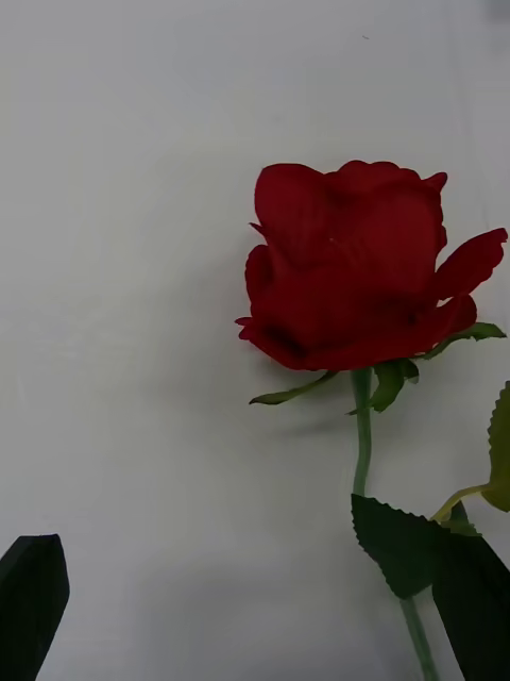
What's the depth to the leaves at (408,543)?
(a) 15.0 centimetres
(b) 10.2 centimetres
b

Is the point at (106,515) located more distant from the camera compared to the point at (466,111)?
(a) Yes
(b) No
b

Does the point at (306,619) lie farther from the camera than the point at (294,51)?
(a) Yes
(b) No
b

